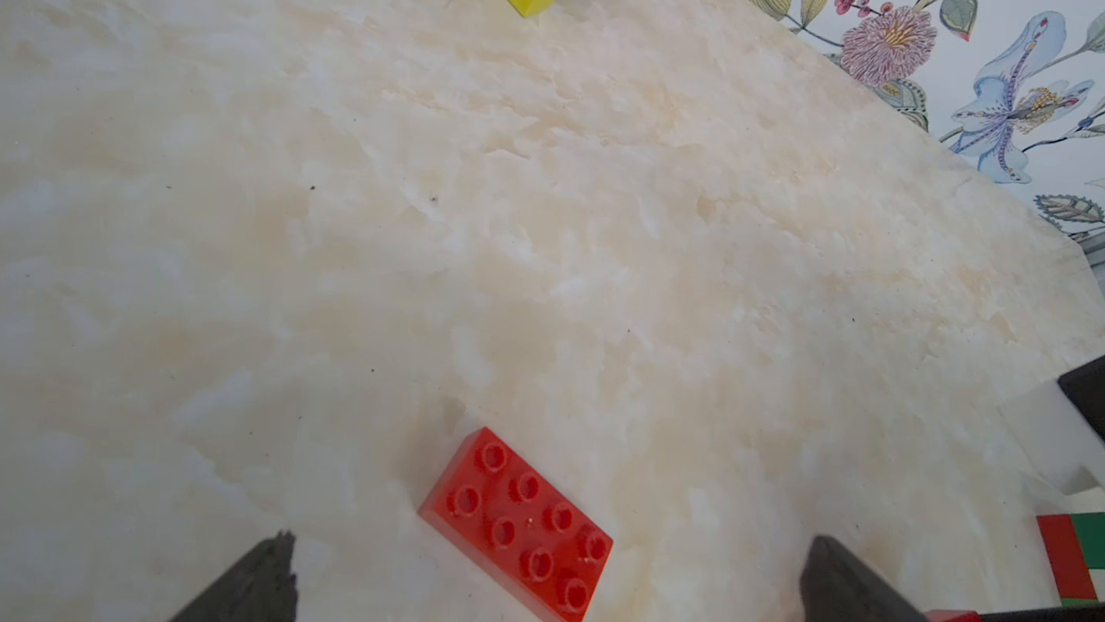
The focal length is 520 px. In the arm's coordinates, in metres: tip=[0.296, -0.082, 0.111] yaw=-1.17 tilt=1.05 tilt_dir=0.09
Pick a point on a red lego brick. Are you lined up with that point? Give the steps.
Red lego brick: at (492, 507)
Spot straight below the gripper: (405, 576)
Error right in the image ≈ 0.022 m
Error up in the image ≈ 0.019 m
Image right, in the arm's axes = (cos(yaw), sin(yaw)) = (cos(-1.17), sin(-1.17)) = (0.390, -0.921)
Image up, in the arm's axes = (-sin(yaw), cos(yaw)) = (0.921, 0.390)
Move = error right × image right + error up × image up = 0.022 × (0.390, -0.921) + 0.019 × (0.921, 0.390) = (0.026, -0.013) m
Goal = tip + move = (0.296, -0.082) + (0.026, -0.013) = (0.322, -0.095) m
Distance to move = √(0.026² + (-0.013)²) = 0.029 m
Lined up (within 0.02 m)? 0.029 ≥ 0.02, so no
